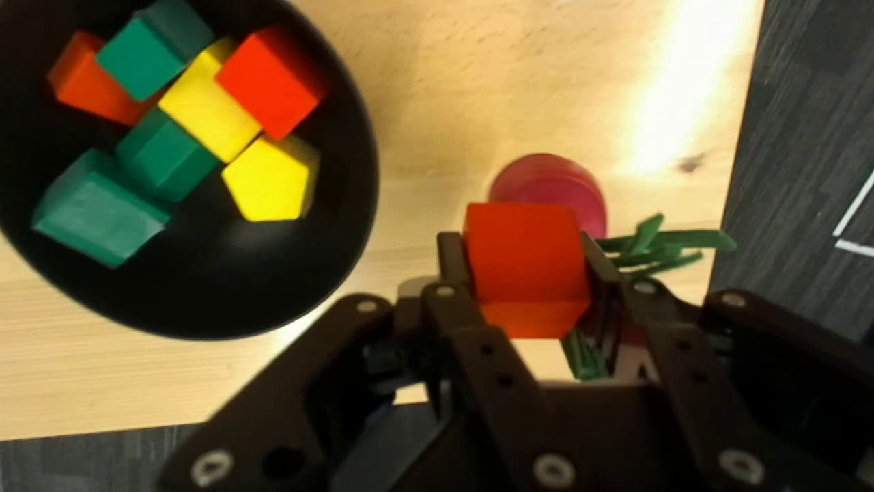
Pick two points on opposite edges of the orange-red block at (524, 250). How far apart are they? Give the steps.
True span ≈ 4.4 cm
Edge pixels: (518, 203), (537, 337)
Span in the image = √((537 - 518)² + (337 - 203)²) = 135 px
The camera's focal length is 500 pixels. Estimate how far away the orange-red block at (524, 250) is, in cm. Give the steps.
Distance = focal length · true span / span in the image = 500 · 4.4 / 135 = 16.3 cm
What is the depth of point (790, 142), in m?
1.201
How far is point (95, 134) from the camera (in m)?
0.270
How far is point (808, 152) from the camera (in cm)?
121.2
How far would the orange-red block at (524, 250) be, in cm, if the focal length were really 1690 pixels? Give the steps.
Distance = focal length · true span / span in the image = 1690 · 4.4 / 135 = 55.1 cm
